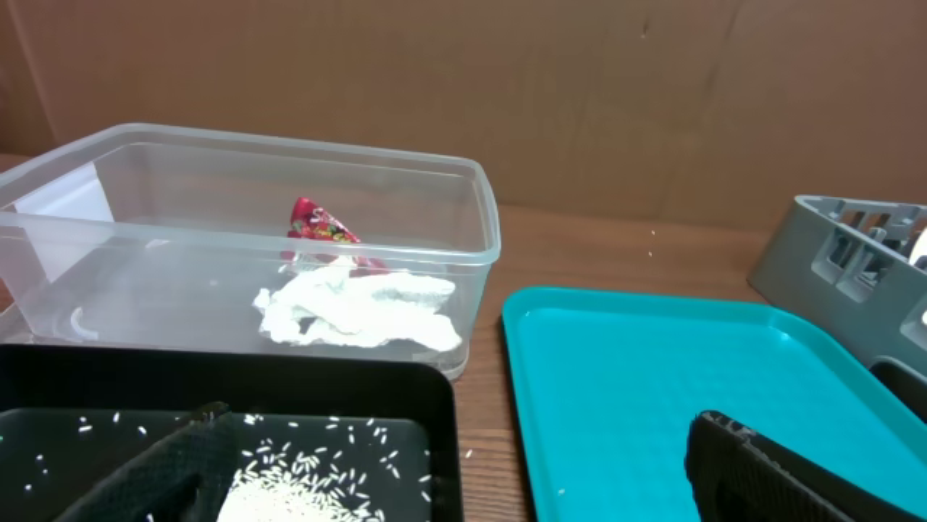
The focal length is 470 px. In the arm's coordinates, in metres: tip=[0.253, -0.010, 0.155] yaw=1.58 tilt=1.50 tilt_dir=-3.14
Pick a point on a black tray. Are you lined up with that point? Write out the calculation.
Black tray: at (65, 383)
Going straight down, the gripper lands: below the picture
Offset right in the picture ~ -0.208 m
Offset up in the picture ~ 0.128 m
Picture right, in the arm's axes = (cos(yaw), sin(yaw)) = (cos(1.58), sin(1.58)) = (-0.009, 1.000)
Picture up, in the arm's axes = (-sin(yaw), cos(yaw)) = (-1.000, -0.009)
Move = offset right * picture right + offset up * picture up = -0.208 * (-0.009, 1.000) + 0.128 * (-1.000, -0.009) = (-0.126, -0.209) m
New position = tip + move = (0.253, -0.010) + (-0.126, -0.209) = (0.127, -0.219) m
Length of the move = sqrt((-0.126)**2 + (-0.209)**2) = 0.244 m
Lined up (within 0.02 m)? 0.244 >= 0.02, so no
